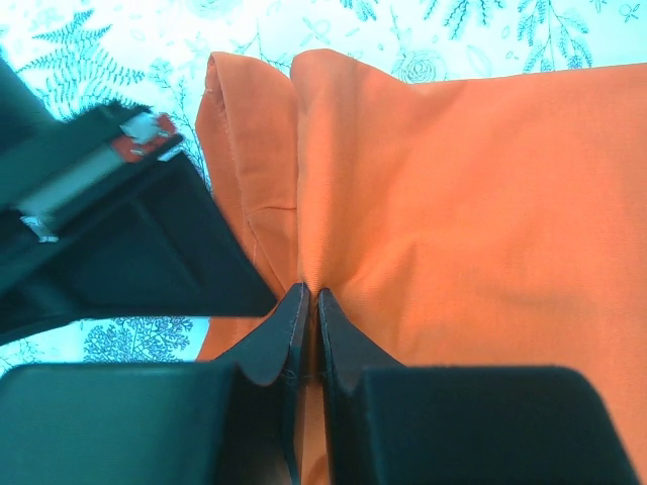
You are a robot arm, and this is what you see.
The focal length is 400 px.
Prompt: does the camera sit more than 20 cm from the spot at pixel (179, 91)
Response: yes

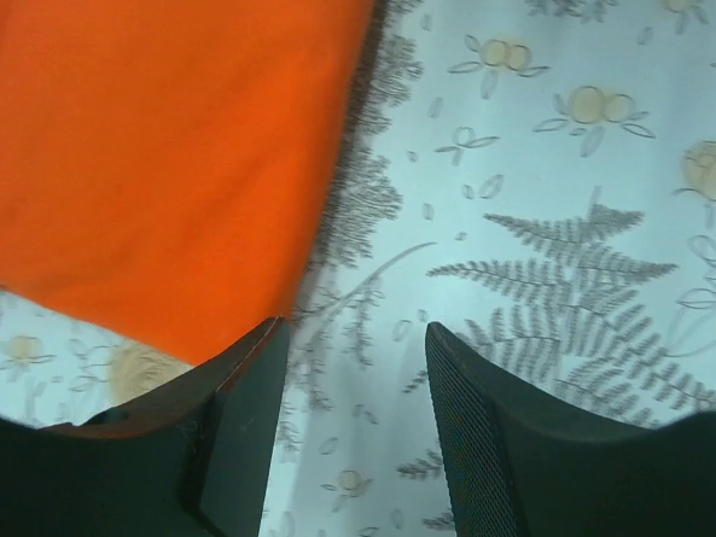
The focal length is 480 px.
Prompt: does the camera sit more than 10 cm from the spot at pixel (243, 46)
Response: yes

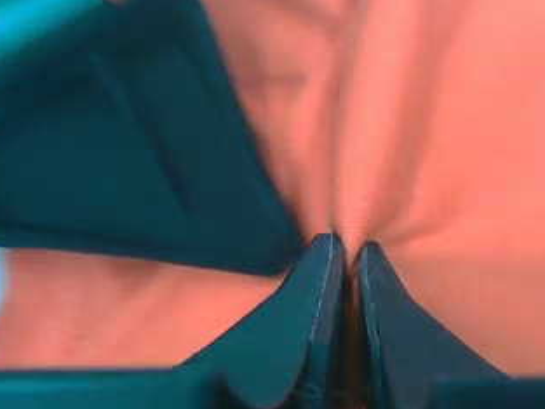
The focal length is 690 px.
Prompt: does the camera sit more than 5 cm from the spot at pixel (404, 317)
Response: yes

